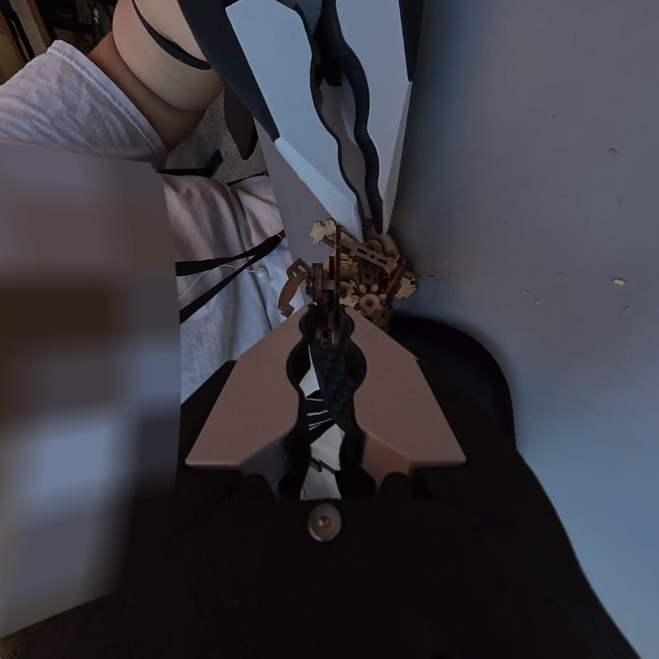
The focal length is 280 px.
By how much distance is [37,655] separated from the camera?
0.04 metres

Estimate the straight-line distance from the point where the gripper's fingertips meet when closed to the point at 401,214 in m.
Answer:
0.08

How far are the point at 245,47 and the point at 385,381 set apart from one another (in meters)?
0.13

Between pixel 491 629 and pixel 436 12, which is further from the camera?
pixel 436 12

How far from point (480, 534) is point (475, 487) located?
0.039 ft

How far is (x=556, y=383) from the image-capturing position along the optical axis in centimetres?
13.7

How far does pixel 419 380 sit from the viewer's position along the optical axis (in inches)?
3.41

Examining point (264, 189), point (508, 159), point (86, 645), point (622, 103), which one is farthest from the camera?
point (264, 189)

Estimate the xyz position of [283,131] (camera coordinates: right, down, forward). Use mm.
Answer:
(-19, -83, 116)

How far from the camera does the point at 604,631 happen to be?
0.04 metres

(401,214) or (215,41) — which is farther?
(401,214)

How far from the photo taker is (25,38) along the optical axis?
95.69 inches

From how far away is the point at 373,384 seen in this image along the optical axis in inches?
3.33

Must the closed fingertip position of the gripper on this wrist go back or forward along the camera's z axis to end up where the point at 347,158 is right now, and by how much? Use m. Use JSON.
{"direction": "forward", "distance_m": 0.037}

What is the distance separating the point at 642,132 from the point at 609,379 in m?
0.09

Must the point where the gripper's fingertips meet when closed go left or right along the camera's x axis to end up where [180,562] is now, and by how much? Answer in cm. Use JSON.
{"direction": "left", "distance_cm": 2.3}

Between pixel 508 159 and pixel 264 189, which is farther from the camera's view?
pixel 264 189

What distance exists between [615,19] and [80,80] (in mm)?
436

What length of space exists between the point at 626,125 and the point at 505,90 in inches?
1.81

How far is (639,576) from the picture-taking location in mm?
136

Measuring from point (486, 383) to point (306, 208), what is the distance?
193 mm

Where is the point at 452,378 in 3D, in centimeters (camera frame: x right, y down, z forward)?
(7.1, 2.9, 16.1)

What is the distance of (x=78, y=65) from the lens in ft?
0.93

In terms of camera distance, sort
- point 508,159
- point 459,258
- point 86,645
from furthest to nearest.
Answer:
point 459,258 > point 508,159 > point 86,645

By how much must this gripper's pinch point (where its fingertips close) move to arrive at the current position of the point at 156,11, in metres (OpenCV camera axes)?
(-0.132, -0.231, 0.059)

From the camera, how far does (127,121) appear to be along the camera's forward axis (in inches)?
12.52

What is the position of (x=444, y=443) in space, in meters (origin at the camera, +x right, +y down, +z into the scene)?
(0.028, 0.028, 0.068)
